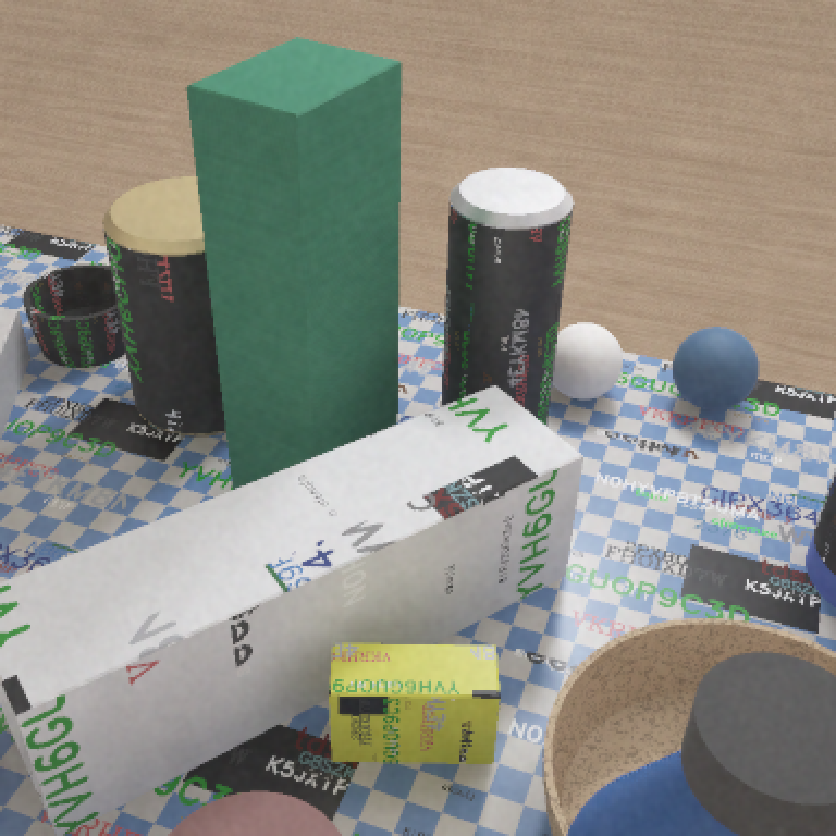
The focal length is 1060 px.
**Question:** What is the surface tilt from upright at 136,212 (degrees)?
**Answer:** 90°

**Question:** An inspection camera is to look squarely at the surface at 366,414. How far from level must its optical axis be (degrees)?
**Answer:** 0°

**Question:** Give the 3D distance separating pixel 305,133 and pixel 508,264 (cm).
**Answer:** 11.7 cm

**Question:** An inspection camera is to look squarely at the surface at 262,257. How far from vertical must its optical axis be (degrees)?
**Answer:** 90°

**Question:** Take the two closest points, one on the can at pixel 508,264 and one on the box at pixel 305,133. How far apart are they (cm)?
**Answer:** 2.5 cm

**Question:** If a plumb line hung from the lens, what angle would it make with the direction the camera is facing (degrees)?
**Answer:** 52°

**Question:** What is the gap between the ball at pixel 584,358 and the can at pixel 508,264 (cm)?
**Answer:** 1.5 cm

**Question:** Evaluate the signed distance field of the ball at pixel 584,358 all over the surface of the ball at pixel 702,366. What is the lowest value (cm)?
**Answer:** 2.6 cm

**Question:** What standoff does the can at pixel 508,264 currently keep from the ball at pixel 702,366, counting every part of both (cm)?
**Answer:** 7.1 cm

